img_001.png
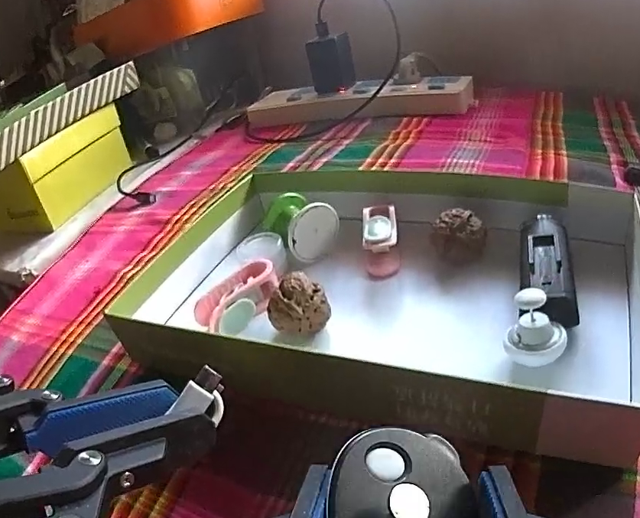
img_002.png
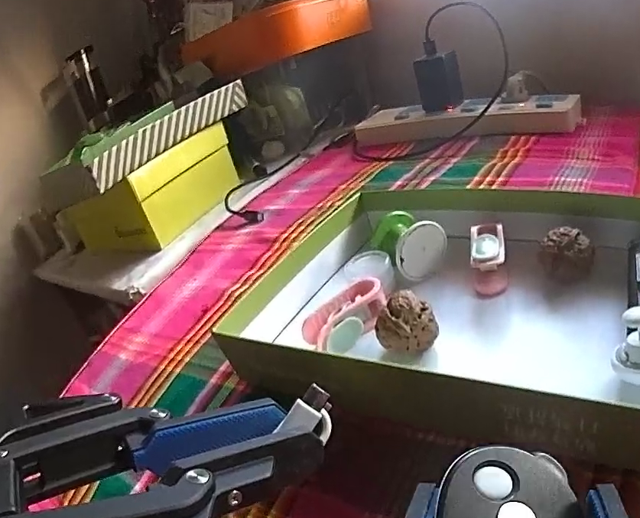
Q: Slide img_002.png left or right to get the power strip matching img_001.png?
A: Left
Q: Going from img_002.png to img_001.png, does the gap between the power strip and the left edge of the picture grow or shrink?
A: Shrink
